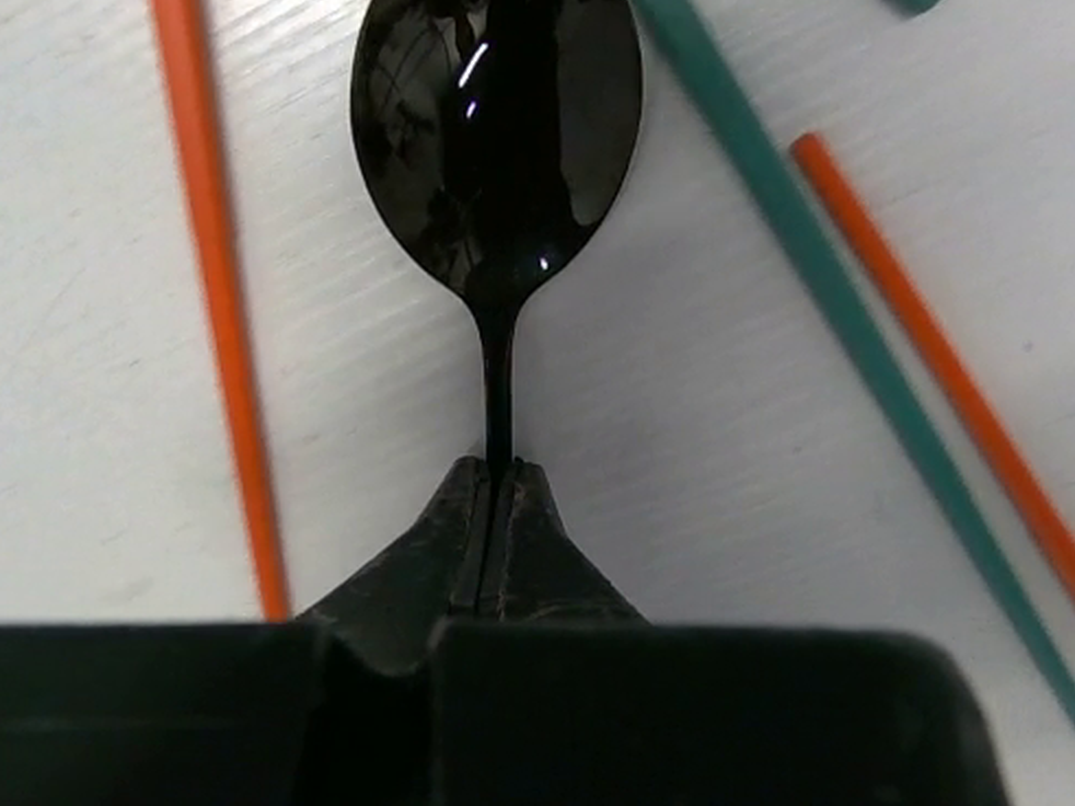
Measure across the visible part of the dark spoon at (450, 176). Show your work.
Real size ≈ 3.6 cm
Opposite edges: (353, 137), (592, 234)
Size in the image = √((592 − 353)² + (234 − 137)²) = 258 px
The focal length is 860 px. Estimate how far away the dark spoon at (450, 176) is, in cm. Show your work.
Distance from the camera = focal length × real size / size in the image = 860 × 3.6 / 258 = 12.0 cm
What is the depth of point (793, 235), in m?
0.131
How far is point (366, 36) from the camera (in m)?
0.112
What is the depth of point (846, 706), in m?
0.032
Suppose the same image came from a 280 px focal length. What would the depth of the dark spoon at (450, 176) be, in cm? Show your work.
Distance from the camera = focal length × real size / size in the image = 280 × 3.6 / 258 = 3.9 cm
